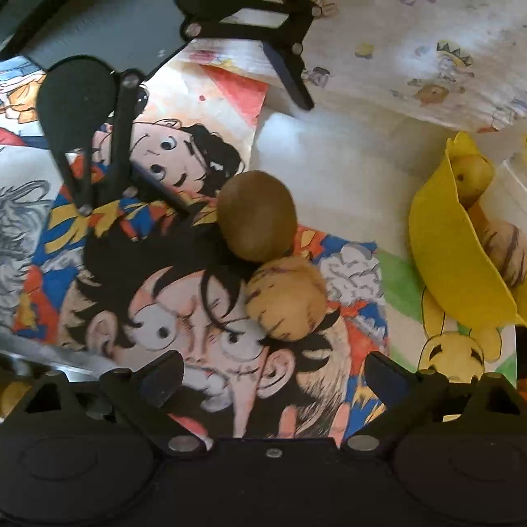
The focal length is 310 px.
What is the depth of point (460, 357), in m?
0.27
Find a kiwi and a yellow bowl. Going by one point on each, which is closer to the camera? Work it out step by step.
Kiwi: at (255, 209), depth ≈ 18.5 cm
Yellow bowl: at (453, 264), depth ≈ 21.9 cm
Depths: 18.5 < 21.9
Closer to the camera: kiwi
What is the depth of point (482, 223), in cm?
21.4
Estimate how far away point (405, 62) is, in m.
0.19
